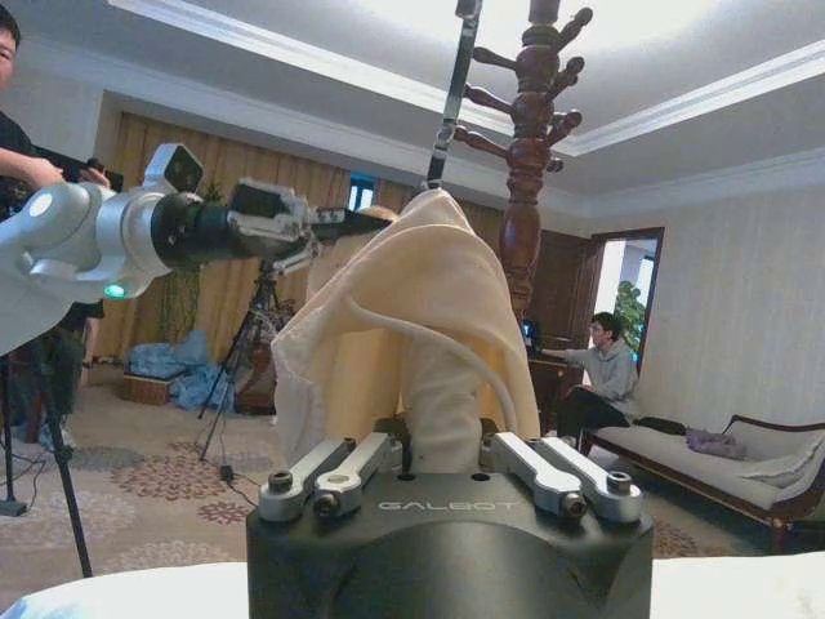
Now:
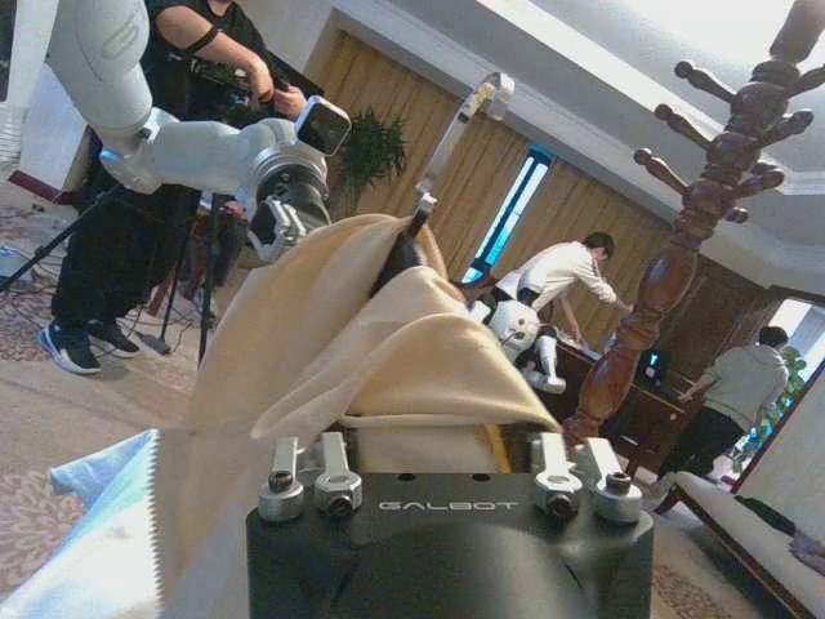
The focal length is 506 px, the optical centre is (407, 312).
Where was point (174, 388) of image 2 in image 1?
[47, 548]
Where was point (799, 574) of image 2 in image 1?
[702, 462]
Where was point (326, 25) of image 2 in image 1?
[102, 109]
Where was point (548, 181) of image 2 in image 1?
[377, 202]
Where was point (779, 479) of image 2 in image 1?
[657, 392]
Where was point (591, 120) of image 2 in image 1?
[396, 137]
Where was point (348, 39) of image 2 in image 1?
[131, 118]
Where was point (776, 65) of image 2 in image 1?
[538, 28]
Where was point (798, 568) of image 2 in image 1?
[701, 459]
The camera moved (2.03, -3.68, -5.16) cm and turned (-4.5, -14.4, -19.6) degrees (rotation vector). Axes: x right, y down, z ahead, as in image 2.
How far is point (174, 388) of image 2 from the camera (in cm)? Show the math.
Match in image 1: (47, 548)
Lens distortion: small
Without the rotation = (47, 548) rotated by (4.5, 14.4, 19.6) degrees = (176, 381)
Disparity in y = 381 − 388 = -7 px, too small to triangulate
Depth by eye ≈ 203.1 cm
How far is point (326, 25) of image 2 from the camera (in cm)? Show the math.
Match in image 1: (102, 109)
Lens distortion: small
Without the rotation = (102, 109) rotated by (4.5, 14.4, 19.6) degrees = (329, 17)
Disparity in y = 17 − 25 = -8 px, too small to triangulate
Depth by eye ≈ 424.7 cm
